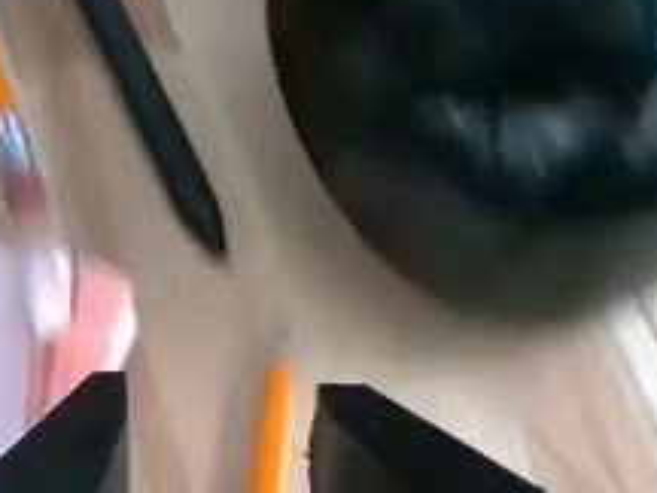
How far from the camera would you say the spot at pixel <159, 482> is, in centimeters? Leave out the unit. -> 19.8
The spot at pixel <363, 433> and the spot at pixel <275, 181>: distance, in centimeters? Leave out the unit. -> 15.3
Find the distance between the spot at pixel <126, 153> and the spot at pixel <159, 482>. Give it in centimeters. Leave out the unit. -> 7.7
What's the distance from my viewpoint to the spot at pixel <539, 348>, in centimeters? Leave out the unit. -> 24.1
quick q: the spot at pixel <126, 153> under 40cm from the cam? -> yes
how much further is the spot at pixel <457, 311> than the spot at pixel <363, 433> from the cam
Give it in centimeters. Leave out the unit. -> 14.9
